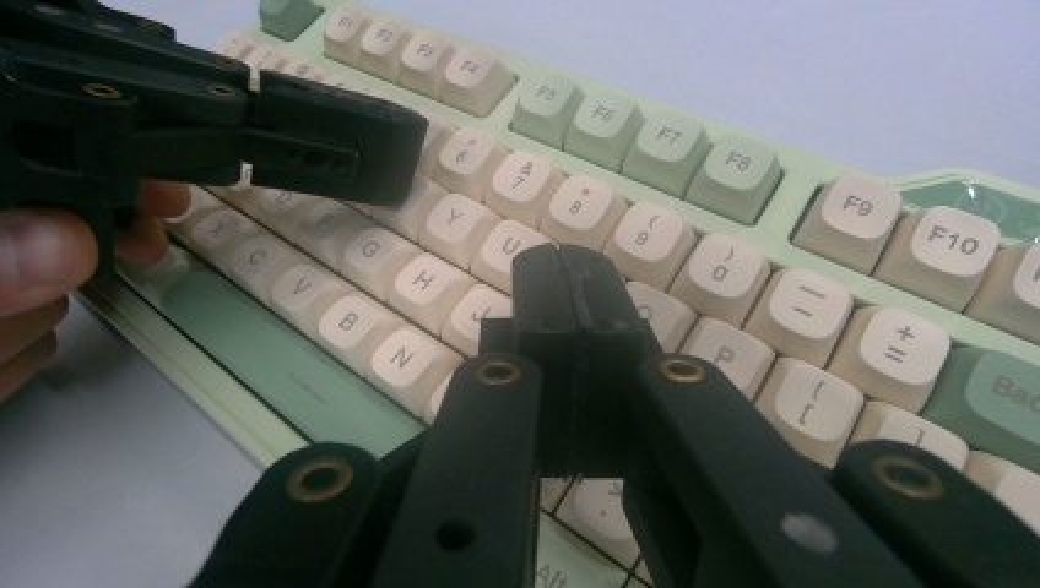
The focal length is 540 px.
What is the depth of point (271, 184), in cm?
12.4
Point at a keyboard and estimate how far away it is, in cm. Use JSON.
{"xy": [842, 280], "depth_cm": 12.0}
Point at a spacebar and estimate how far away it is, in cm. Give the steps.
Pixel: (315, 393)
Opposite edges: (262, 400), (307, 341)
Size in pixels = √((307 − 262)² + (400 − 341)²) = 74 px
Real size ≈ 1.7 cm
Distance from the camera = focal length × real size ÷ size in pixels = 540 × 1.7 ÷ 74 = 12.4 cm
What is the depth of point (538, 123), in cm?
15.2
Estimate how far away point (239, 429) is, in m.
0.13
